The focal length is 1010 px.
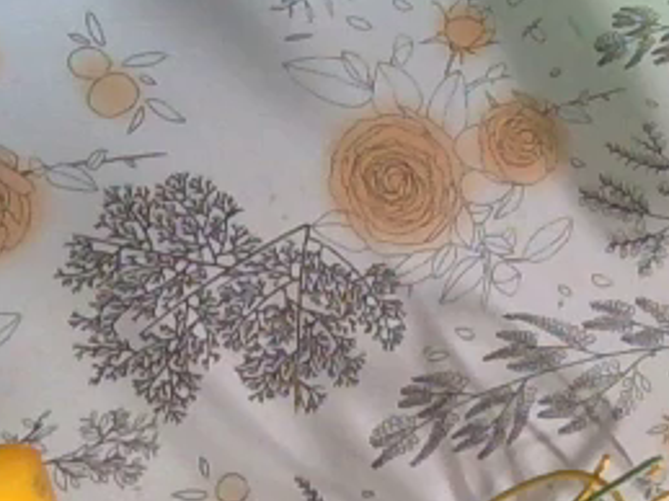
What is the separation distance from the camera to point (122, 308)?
259 millimetres

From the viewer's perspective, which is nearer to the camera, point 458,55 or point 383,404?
point 383,404

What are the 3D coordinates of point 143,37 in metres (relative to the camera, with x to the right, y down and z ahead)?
(-0.049, -0.056, 0.274)

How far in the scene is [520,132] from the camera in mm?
299

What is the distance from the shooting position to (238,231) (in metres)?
0.270

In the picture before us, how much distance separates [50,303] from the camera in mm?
255

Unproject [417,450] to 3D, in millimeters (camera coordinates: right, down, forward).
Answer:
(22, 52, 271)

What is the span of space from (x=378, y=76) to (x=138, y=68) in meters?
0.065

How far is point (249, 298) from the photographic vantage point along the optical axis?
26.7 centimetres

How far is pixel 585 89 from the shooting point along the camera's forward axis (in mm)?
310

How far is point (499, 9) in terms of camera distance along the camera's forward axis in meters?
0.307

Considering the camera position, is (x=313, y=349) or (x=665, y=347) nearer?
(x=313, y=349)

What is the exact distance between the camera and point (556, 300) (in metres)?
0.291

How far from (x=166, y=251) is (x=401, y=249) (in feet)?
0.202

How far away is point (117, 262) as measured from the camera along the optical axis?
0.261 metres

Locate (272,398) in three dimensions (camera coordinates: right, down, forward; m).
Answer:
(-0.014, 0.036, 0.264)

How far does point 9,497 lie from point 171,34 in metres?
0.194

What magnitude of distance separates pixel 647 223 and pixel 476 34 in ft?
0.261

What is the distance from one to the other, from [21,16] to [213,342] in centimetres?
9.5
